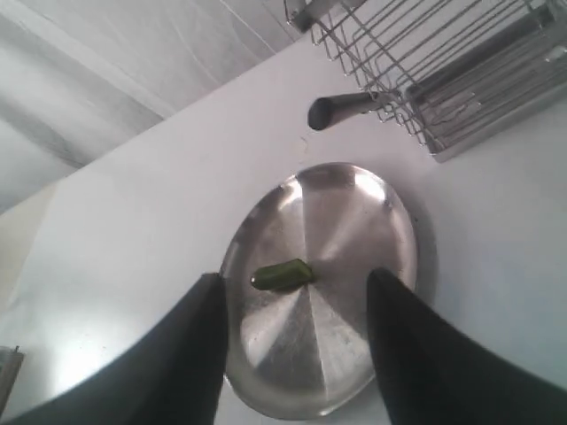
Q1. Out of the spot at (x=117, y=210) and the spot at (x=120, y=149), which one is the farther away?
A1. The spot at (x=120, y=149) is deeper.

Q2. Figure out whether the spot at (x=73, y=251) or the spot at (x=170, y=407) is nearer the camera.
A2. The spot at (x=170, y=407) is nearer the lens.

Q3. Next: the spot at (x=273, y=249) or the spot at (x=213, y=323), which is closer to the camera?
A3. The closer one is the spot at (x=213, y=323).

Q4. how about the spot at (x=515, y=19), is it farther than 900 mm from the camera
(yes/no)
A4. No.

